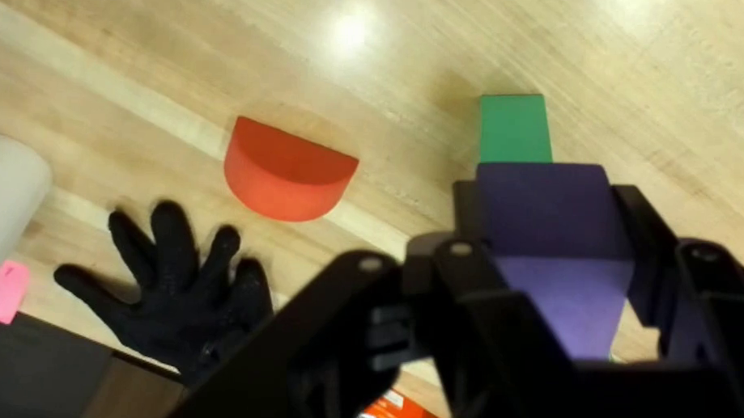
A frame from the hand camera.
- Measured side to side, is the red half-round block at (289, 173) larger than 1 inch? Return JSON.
- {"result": true}
- Farther one, the red half-round block at (289, 173) or the purple block at (559, 210)? Return JSON.
- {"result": "red half-round block"}
- the depth at the green block at (515, 129)? I need it in inches. Return JSON.
- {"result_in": 12.5}
- How far away from the viewer does the black glove at (184, 296) sit? I need it in inches. Return JSON.
- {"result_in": 18.0}
